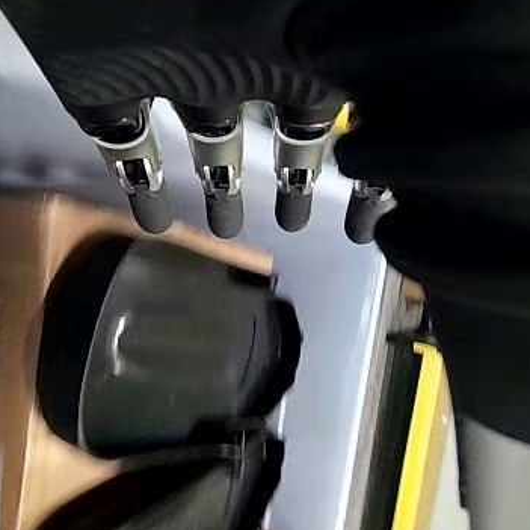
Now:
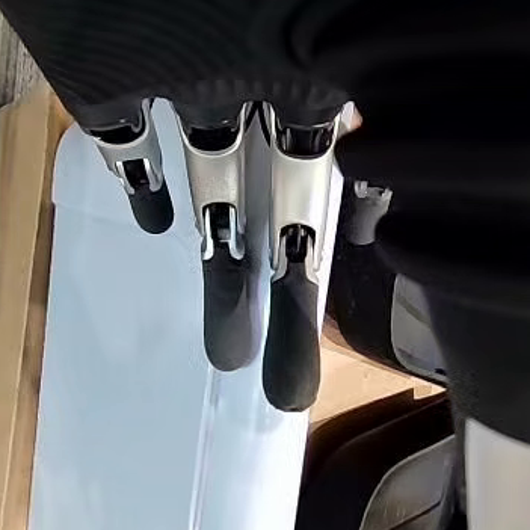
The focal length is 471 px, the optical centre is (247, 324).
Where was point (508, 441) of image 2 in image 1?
on the gripper
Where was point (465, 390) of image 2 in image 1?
on the gripper
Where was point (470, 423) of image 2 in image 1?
on the gripper
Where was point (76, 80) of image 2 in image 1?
on the gripper
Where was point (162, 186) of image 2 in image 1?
on the gripper
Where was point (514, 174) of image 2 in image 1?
on the gripper
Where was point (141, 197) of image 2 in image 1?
on the gripper
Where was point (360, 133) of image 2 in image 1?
on the gripper
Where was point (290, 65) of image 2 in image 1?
on the gripper
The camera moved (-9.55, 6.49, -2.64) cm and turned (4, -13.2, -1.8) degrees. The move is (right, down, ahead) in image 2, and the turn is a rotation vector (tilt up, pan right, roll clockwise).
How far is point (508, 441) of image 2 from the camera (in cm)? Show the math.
In image 1: it moves with the camera, so can't triangulate
Depth ≈ 6.2 cm
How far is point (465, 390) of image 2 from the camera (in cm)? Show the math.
In image 1: it moves with the camera, so can't triangulate
Depth ≈ 6.5 cm
